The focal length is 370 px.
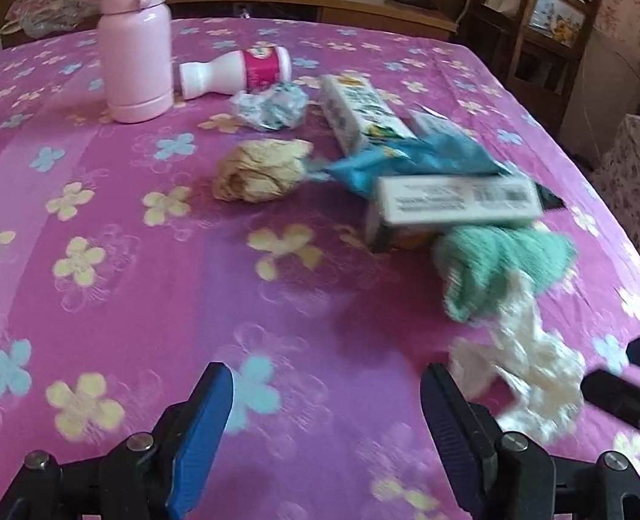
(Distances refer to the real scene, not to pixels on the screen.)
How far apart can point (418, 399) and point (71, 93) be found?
481 mm

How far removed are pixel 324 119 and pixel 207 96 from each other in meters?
0.128

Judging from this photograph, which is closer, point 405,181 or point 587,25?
point 405,181

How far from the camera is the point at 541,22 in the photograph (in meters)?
1.043

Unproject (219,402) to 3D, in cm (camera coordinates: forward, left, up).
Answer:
(10.4, 3.1, -4.3)

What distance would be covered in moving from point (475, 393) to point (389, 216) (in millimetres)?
104

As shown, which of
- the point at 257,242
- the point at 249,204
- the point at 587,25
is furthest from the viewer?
the point at 587,25

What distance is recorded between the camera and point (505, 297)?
0.568 feet

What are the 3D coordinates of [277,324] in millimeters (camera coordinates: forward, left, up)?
(193, 22, -34)

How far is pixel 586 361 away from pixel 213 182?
29.8 cm

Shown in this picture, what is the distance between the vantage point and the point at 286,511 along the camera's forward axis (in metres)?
0.132

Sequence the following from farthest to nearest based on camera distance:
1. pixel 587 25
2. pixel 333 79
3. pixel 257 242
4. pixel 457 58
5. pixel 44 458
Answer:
pixel 587 25 > pixel 457 58 > pixel 333 79 > pixel 257 242 > pixel 44 458

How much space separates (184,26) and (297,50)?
24.6 centimetres

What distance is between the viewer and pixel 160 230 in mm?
224

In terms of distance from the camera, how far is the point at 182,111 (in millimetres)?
325

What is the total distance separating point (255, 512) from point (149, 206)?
0.660 feet

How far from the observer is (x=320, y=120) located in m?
0.340

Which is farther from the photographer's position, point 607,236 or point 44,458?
point 607,236

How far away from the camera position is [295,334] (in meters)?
0.191

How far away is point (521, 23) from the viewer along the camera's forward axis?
103.0 cm

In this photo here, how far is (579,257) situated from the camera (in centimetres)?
27.4

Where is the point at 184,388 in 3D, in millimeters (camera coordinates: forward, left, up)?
(162, 65, -61)
